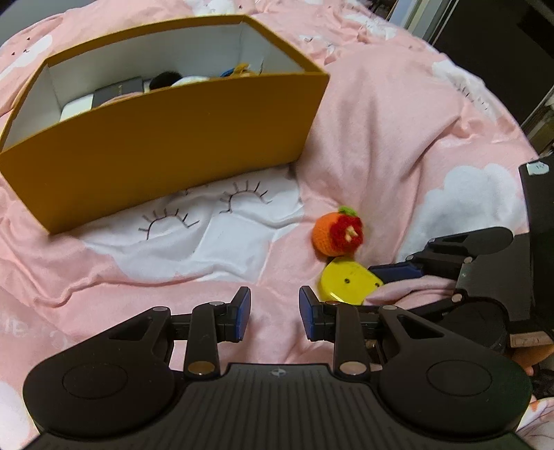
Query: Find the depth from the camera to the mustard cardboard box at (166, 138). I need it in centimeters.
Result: It's roughly 18.3 centimeters from the lens.
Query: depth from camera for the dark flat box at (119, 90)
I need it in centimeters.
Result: 26.0 centimeters from the camera.
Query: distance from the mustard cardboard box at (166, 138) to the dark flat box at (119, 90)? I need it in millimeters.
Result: They're about 185 millimeters apart.
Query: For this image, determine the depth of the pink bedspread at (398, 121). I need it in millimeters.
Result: About 231 millimeters.
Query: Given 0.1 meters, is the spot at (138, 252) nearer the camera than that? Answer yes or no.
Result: No.
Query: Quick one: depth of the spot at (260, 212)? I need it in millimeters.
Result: About 265 millimeters.
